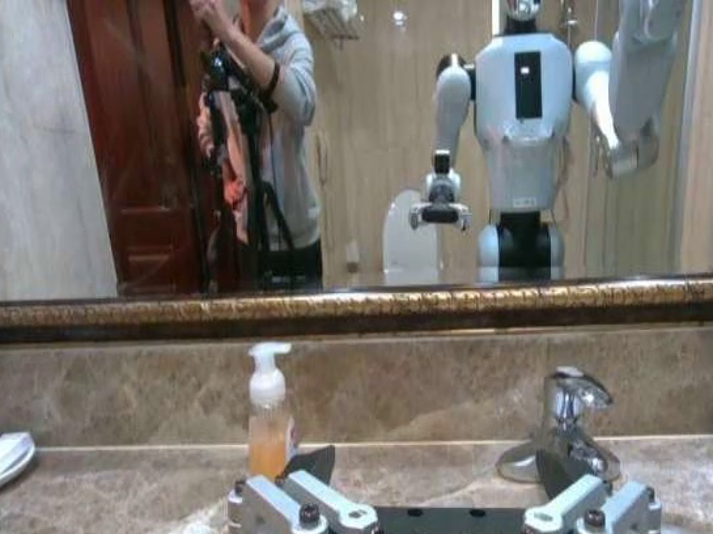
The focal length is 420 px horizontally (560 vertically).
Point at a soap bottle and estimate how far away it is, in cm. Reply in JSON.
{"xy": [268, 407], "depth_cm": 44.0}
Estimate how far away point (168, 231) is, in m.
1.64
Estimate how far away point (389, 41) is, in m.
2.37
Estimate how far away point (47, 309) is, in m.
0.53
